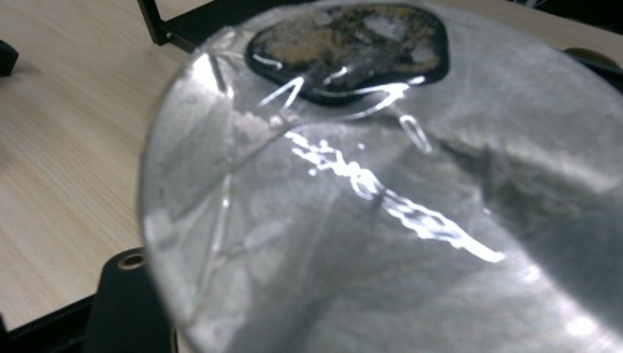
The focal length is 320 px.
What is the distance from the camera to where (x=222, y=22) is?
0.249 meters

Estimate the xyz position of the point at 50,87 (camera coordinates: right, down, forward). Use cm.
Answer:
(-16.9, -5.8, 20.6)

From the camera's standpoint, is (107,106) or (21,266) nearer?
(21,266)

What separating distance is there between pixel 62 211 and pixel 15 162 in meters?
0.047

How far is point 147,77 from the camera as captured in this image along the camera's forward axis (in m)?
0.218

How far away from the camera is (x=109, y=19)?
0.865 feet

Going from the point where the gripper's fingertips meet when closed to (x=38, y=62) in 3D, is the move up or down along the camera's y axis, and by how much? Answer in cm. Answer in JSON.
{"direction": "up", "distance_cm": 8.6}

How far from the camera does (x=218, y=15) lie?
25.5 centimetres

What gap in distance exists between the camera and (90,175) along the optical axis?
0.540 ft

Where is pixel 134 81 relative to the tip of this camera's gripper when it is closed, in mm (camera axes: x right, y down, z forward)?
(-128, -71, 103)

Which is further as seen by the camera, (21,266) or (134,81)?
(134,81)

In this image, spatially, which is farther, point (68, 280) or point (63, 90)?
point (63, 90)

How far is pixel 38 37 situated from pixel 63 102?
0.301ft

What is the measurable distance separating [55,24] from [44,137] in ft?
0.454

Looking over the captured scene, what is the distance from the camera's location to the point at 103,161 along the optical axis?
171 millimetres

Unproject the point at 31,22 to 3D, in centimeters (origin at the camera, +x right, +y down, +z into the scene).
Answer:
(-22.5, -12.3, 25.6)

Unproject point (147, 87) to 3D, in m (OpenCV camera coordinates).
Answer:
(-0.108, -0.059, 0.211)

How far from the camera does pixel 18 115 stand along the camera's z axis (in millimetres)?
189

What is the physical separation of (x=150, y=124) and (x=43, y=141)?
0.061 meters

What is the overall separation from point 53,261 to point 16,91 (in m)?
0.135

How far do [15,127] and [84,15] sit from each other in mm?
137

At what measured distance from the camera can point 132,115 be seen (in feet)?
0.633

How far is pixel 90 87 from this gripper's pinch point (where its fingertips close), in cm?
19.2

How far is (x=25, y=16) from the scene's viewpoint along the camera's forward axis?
0.261m
